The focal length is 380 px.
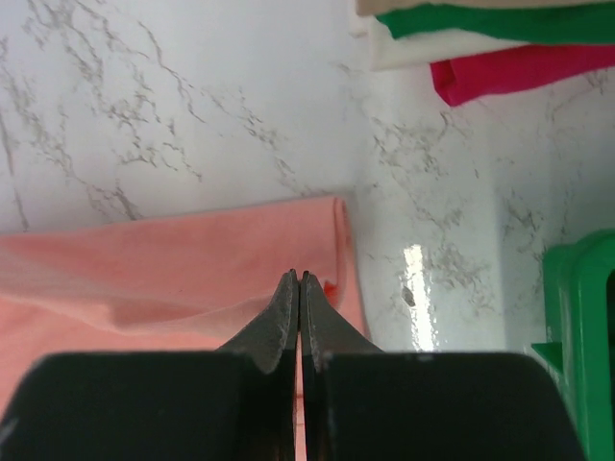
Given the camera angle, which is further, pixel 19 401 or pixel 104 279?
pixel 104 279

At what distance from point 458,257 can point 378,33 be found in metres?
0.12

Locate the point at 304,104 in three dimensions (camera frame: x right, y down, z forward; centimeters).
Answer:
(-0.1, -7.0, 20.6)

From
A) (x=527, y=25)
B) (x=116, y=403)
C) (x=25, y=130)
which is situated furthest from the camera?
(x=25, y=130)

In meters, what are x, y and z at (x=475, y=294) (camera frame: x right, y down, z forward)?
(0.092, 0.034, 0.203)

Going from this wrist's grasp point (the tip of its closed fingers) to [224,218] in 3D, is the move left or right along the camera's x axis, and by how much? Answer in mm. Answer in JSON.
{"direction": "left", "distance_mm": 46}

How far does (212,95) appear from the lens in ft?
0.70

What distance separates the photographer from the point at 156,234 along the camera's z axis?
8.99 inches

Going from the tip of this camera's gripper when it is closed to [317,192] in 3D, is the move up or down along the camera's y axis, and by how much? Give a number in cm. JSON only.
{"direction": "up", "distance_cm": 4.2}

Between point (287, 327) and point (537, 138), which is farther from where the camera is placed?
point (537, 138)

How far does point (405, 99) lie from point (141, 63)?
6.02 inches

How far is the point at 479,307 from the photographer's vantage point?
8.01 inches

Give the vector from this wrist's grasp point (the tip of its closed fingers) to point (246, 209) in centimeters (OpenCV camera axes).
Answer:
(-3.2, -3.3, 6.9)

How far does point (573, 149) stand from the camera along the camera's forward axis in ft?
0.61

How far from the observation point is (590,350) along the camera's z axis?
0.457ft

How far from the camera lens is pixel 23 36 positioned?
0.752ft

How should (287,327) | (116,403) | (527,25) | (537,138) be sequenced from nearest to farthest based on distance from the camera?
1. (116,403)
2. (287,327)
3. (527,25)
4. (537,138)

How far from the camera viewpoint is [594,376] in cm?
14.0

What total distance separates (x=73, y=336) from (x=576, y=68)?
1.062 ft

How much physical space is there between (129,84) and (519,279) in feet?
0.81

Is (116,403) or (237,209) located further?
(237,209)

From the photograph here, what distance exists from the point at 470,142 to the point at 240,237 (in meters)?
0.14

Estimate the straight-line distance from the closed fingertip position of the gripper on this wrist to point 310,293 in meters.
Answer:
0.03

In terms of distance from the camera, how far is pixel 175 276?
0.753 ft

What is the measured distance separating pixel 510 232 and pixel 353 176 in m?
0.09

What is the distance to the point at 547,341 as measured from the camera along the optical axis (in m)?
0.20

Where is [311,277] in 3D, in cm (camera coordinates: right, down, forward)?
(0.2, 1.7, 14.2)
